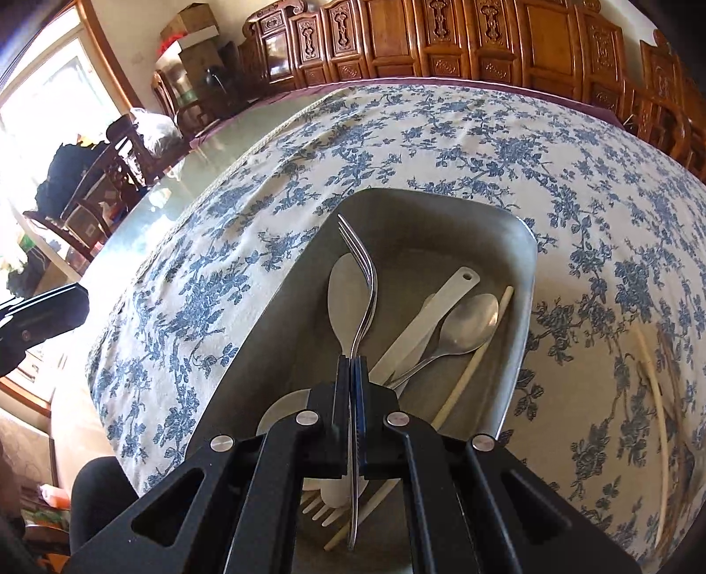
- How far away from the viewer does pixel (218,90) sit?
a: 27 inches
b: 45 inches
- b
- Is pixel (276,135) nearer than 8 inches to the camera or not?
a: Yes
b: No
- b
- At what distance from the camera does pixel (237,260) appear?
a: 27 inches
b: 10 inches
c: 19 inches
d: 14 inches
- b
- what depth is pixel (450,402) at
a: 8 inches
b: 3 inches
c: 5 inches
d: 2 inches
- c
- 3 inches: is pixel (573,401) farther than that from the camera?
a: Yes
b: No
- a
